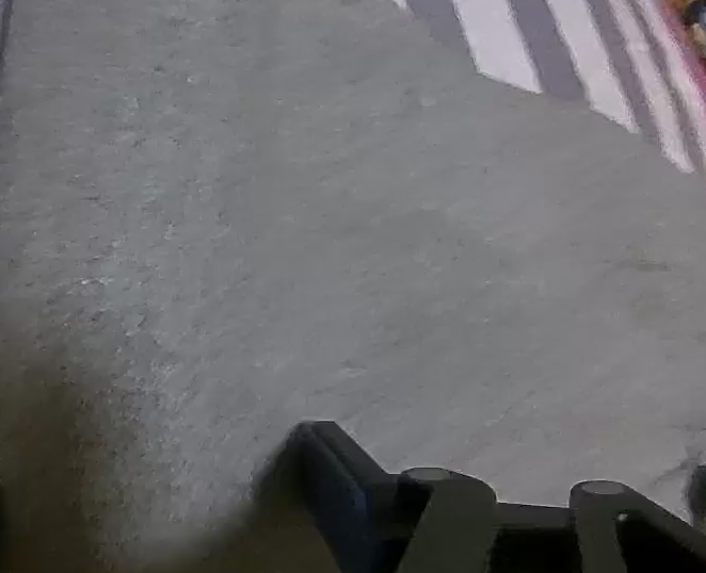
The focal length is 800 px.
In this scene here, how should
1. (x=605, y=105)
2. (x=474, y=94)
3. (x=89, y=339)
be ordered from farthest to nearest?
(x=605, y=105)
(x=474, y=94)
(x=89, y=339)

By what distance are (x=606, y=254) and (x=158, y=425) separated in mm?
173

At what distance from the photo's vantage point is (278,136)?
0.19 meters

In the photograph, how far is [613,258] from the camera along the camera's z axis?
0.836 feet

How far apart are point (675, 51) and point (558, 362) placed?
0.60m

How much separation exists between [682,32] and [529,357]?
0.70 m

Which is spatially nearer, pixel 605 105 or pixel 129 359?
pixel 129 359

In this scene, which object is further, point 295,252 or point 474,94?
point 474,94

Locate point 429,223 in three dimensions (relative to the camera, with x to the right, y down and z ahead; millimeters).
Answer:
(21, -17, 210)

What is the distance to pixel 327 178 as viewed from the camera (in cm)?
19.3

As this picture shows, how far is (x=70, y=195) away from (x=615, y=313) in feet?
0.57

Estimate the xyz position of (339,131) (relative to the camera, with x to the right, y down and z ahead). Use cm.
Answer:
(-0.3, -4.0, 20.5)

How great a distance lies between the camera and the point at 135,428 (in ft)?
0.42

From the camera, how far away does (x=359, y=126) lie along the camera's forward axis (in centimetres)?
21.1

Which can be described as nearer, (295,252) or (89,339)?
(89,339)

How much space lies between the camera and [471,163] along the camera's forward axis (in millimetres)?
234

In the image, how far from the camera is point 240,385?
0.487 ft

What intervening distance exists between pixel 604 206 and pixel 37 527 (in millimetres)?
211

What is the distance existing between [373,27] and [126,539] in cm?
17.9

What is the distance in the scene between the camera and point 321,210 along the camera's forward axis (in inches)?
7.35

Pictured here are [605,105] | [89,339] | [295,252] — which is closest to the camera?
[89,339]

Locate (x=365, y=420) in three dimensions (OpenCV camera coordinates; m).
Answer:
(0.003, 0.029, 0.170)

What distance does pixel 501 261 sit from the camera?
221 mm
